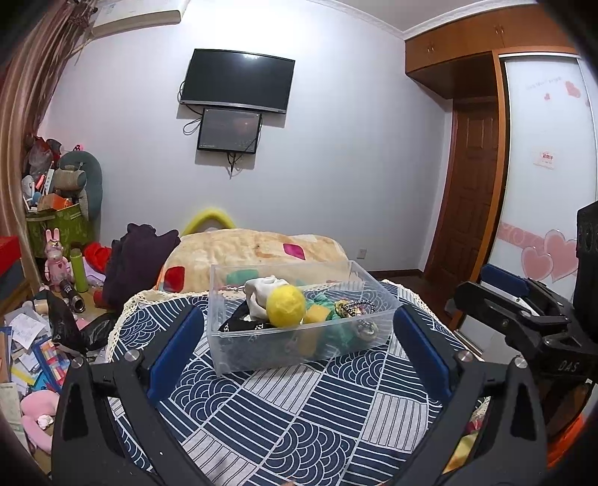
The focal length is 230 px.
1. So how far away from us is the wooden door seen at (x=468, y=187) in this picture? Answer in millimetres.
1715 millimetres.
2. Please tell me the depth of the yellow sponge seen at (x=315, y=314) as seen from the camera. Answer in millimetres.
270 millimetres.
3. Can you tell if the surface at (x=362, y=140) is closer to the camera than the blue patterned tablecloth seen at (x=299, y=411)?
No.
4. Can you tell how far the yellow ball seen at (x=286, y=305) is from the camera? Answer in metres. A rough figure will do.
0.23 metres.
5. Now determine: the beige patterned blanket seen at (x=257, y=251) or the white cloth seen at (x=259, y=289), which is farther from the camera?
The beige patterned blanket.
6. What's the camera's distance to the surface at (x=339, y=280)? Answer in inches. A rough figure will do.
17 inches.
